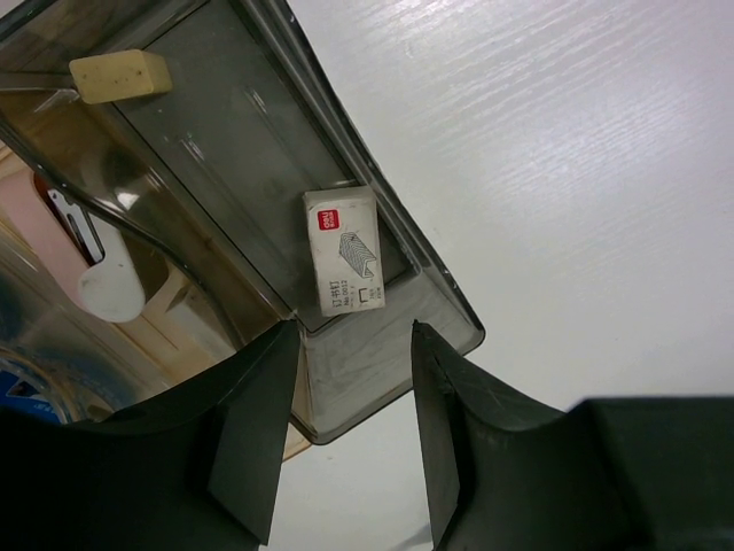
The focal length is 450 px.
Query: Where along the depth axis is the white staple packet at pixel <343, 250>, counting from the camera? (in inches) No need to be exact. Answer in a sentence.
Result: The white staple packet at pixel <343, 250> appears at a camera distance of 8 in.
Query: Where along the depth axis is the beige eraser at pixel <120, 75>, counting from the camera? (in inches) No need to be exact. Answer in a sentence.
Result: The beige eraser at pixel <120, 75> appears at a camera distance of 5 in.
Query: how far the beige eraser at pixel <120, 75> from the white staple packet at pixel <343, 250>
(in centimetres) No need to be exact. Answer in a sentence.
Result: From the beige eraser at pixel <120, 75> to the white staple packet at pixel <343, 250> it is 10 cm.
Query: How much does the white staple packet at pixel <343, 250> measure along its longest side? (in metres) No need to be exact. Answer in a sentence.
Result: In the real world, the longest dimension of the white staple packet at pixel <343, 250> is about 0.05 m.
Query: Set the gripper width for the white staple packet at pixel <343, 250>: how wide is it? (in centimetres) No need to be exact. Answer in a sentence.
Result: The real width of the white staple packet at pixel <343, 250> is roughly 3 cm.
